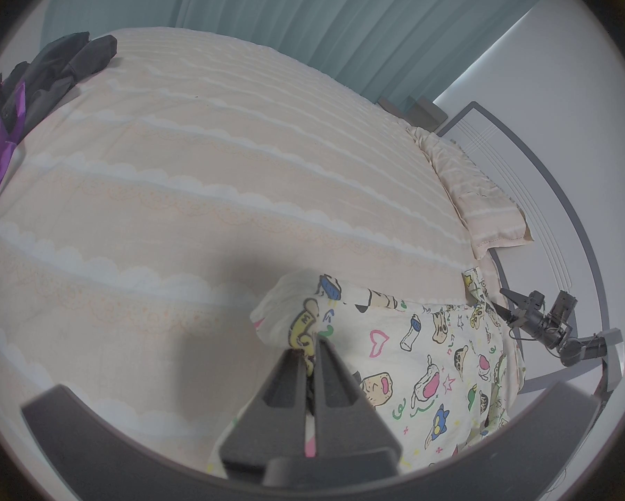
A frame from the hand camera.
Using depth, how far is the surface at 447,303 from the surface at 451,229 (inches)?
About 9.9 in.

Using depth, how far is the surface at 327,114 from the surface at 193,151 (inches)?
About 11.9 in.

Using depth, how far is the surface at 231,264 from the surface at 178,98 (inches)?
About 9.2 in.

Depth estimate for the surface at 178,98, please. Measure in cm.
14.6 cm from the camera.

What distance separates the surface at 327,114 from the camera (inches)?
It's roughly 12.4 in from the lens.

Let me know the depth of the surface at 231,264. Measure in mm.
Looks like 109 mm.

